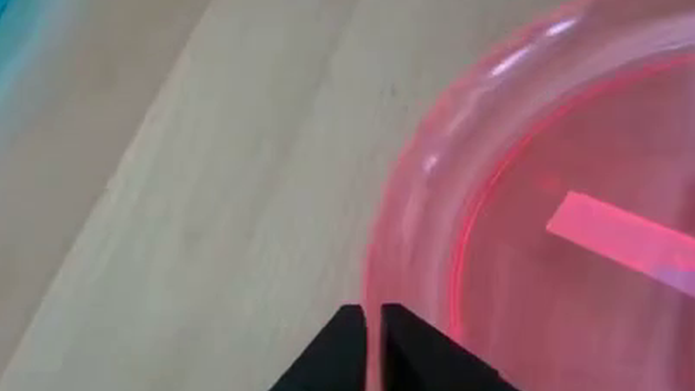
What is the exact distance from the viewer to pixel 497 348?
13.1cm

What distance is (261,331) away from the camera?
0.456 ft

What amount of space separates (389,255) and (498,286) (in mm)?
28

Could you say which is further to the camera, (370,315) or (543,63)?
(543,63)

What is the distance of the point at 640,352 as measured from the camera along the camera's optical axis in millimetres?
129

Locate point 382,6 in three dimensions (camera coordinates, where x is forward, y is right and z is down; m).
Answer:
(0.183, 0.011, -0.060)

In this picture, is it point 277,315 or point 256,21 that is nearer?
point 277,315

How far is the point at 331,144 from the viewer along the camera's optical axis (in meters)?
0.16

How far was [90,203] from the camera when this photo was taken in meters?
0.16

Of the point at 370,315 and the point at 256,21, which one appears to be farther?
the point at 256,21

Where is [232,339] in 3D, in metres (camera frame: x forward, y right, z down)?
(0.138, -0.029, 0.037)

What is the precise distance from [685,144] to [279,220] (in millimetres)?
107

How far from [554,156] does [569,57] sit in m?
0.03

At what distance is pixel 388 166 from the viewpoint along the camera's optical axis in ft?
0.52

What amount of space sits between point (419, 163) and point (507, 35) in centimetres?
5.4

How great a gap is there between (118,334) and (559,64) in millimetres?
139

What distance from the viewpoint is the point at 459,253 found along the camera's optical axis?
0.14m

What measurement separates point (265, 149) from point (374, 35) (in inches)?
2.01

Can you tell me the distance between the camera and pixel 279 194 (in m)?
0.16

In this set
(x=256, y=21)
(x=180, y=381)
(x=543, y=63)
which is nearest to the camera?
(x=180, y=381)

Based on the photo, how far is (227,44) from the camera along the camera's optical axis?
0.591 ft

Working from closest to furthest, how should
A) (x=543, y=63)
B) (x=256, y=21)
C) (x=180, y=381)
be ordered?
1. (x=180, y=381)
2. (x=543, y=63)
3. (x=256, y=21)

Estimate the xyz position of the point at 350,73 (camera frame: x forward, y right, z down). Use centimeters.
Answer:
(17.3, 0.0, -3.7)
